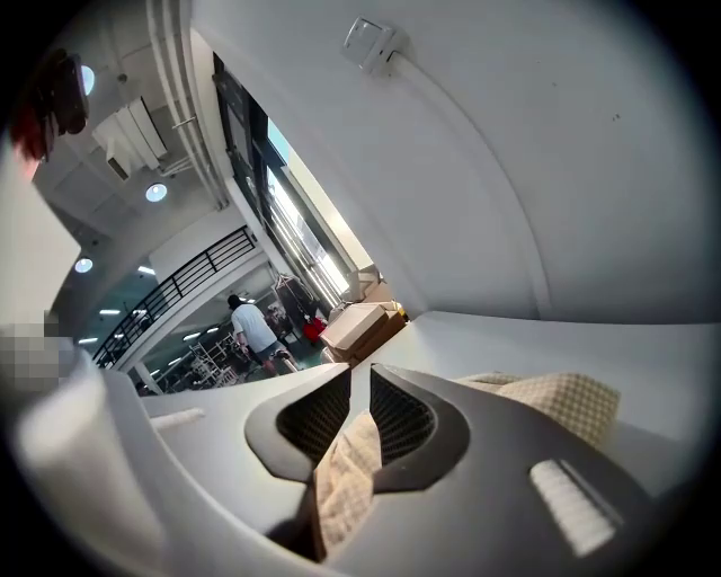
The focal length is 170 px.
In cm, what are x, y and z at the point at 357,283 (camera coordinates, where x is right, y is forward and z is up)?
(-1.3, 100.5, 0.3)

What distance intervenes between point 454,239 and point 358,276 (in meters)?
0.743

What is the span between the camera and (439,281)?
0.362 metres

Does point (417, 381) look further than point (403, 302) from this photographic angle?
No

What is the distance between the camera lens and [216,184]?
3.288 m

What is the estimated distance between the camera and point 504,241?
21.3cm

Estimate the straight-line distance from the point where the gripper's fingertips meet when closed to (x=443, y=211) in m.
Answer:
0.285

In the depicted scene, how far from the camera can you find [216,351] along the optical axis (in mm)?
2934

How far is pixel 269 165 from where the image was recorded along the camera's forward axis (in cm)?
133.1

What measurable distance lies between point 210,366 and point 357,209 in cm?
446.1

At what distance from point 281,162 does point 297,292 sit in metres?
2.129

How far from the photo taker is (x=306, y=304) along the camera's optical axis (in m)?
2.987

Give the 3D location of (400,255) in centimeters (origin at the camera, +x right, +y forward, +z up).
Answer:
(10.0, 41.1, 7.1)

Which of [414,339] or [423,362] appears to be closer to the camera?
[423,362]

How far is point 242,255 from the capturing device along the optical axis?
3.964m

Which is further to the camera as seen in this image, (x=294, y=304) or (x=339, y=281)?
(x=294, y=304)

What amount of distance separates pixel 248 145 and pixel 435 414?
241.4 centimetres

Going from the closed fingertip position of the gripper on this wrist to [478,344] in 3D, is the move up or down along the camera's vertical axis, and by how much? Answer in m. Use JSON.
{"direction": "down", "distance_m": 0.045}

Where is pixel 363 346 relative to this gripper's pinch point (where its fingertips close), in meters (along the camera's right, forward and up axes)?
(0.017, 0.360, -0.125)

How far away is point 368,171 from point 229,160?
4.848 m

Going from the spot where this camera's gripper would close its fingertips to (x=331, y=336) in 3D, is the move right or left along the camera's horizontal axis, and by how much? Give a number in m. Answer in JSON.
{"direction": "left", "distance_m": 0.091}

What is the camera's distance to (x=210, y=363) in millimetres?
2792

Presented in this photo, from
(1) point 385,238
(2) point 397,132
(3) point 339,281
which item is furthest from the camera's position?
(3) point 339,281

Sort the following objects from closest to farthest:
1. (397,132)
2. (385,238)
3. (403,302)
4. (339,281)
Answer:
1. (397,132)
2. (385,238)
3. (403,302)
4. (339,281)

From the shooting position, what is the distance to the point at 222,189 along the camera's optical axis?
3.532 m

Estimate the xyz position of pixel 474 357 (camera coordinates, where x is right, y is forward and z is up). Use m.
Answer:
(0.174, 0.218, -0.112)

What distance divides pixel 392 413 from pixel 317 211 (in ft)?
5.072
